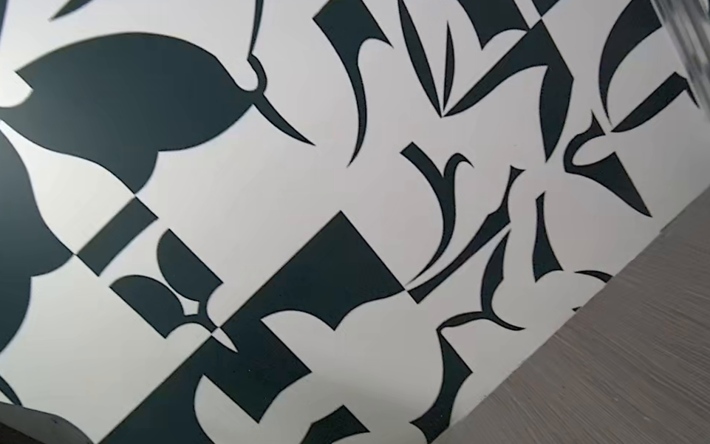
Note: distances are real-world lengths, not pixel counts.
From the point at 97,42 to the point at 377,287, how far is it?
0.406 m

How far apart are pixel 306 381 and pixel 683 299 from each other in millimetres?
465

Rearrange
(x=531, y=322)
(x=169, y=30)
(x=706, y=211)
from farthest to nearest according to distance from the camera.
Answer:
(x=531, y=322), (x=706, y=211), (x=169, y=30)

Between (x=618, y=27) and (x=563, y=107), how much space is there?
0.369 ft

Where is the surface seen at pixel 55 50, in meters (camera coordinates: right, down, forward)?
(-0.309, -0.162, 0.551)

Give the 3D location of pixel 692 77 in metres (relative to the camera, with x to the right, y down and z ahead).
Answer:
(0.450, -0.176, 0.670)

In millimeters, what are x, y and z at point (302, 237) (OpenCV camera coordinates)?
(-66, 22, 627)

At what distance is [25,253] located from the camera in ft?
1.883

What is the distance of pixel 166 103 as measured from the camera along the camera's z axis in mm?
577

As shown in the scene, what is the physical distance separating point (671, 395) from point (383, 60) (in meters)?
0.457

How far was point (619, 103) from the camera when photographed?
0.669 metres

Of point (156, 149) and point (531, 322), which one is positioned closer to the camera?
point (156, 149)

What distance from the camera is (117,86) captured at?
1.856 feet

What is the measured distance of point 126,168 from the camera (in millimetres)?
579

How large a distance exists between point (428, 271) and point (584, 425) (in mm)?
262

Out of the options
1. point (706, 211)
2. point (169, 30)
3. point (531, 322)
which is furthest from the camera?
point (531, 322)

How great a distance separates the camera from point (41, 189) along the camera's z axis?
0.567m

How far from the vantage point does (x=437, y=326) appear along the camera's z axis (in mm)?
678

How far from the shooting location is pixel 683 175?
2.289 ft

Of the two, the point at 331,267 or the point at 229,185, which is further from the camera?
the point at 331,267

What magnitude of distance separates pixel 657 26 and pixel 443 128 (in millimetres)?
308

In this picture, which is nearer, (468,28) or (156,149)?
(156,149)

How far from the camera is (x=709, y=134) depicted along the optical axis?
0.694 meters
